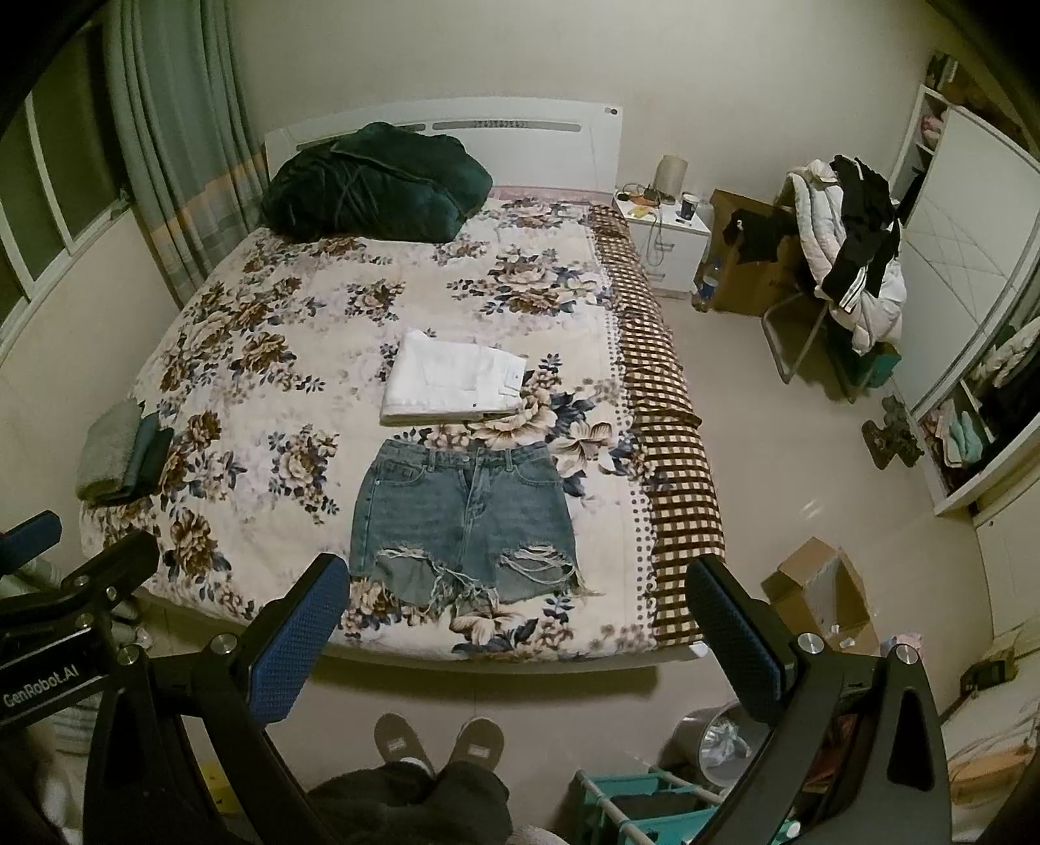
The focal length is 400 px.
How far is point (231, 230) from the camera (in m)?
1.47
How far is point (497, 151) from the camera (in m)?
1.59
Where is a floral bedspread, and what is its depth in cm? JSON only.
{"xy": [268, 377], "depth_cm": 94.4}
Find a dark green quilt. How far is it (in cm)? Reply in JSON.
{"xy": [388, 183], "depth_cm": 125.9}
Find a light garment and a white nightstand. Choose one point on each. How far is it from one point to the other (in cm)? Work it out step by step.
Light garment: pixel (439, 379), depth ≈ 90.3 cm
White nightstand: pixel (684, 238), depth ≈ 169.2 cm
Difference across the image ≈ 132.9 cm
Depth difference = 169.2 - 90.3 = 78.9 cm
Total distance = √(difference across the image² + depth difference²) = √(132.9² + 78.9²) = 154.6 cm
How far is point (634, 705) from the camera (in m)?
0.96
